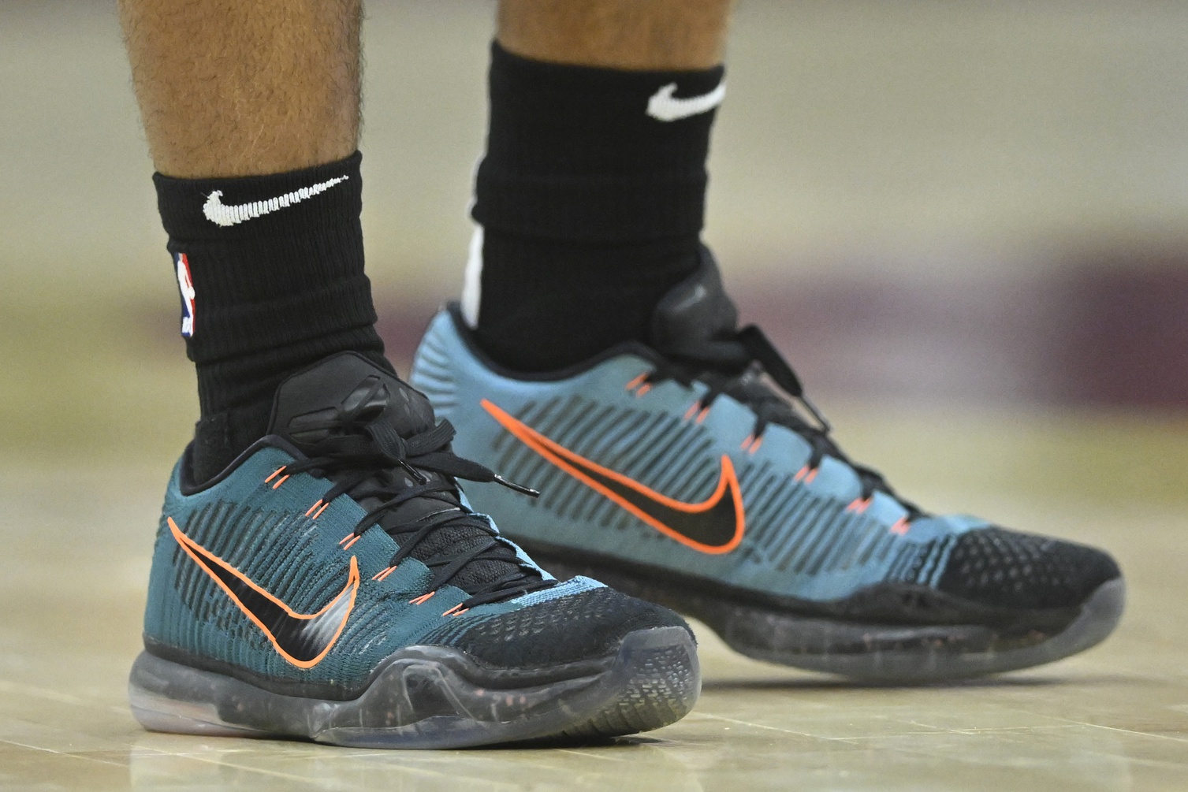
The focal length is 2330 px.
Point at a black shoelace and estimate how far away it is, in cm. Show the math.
Location: (768, 405)
Edges: (668, 348), (922, 512)
Size in pixels = √((922 - 668)² + (512 - 348)²) = 302 px
Physical size ≈ 12.7 cm
Depth = focal length × physical size / size in pixels = 2330 × 12.7 / 302 = 98.0 cm
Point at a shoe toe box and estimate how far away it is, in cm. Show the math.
Location: (1023, 570)
Edges: (944, 567), (1120, 575)
Size in pixels = √((1120 - 944)² + (575 - 567)²) = 176 px
Physical size ≈ 7.0 cm
Depth = focal length × physical size / size in pixels = 2330 × 7.0 / 176 = 92.7 cm
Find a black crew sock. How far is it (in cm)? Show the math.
Location: (587, 203)
Edges: (534, 369), (627, 72)
Size in pixels = √((627 - 534)² + (369 - 72)²) = 311 px
Physical size ≈ 13.1 cm
Depth = focal length × physical size / size in pixels = 2330 × 13.1 / 311 = 98.1 cm
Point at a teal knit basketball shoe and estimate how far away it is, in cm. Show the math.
Location: (756, 507)
Edges: (417, 358), (1089, 644)
Size in pixels = √((1089 - 417)² + (644 - 358)²) = 730 px
Physical size ≈ 29.9 cm
Depth = focal length × physical size / size in pixels = 2330 × 29.9 / 730 = 95.4 cm
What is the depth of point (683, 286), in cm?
98.3
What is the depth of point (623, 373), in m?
0.97
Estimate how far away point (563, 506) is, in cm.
96.6
